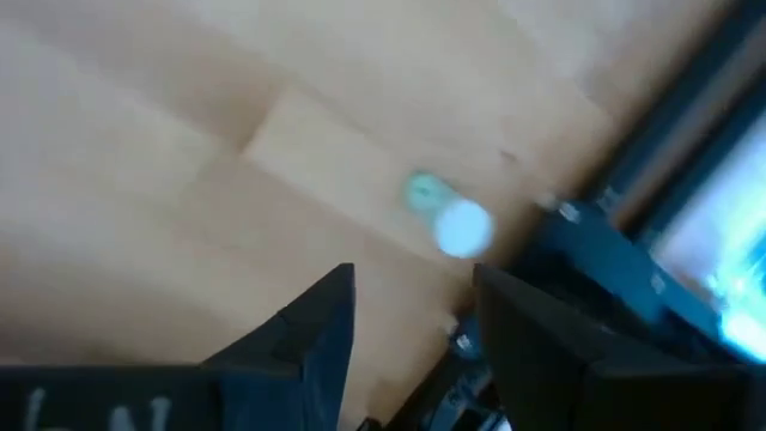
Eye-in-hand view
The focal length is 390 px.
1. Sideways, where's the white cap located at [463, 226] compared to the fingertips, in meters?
right 0.026 m
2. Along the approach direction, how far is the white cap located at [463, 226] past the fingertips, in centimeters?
7.0 cm
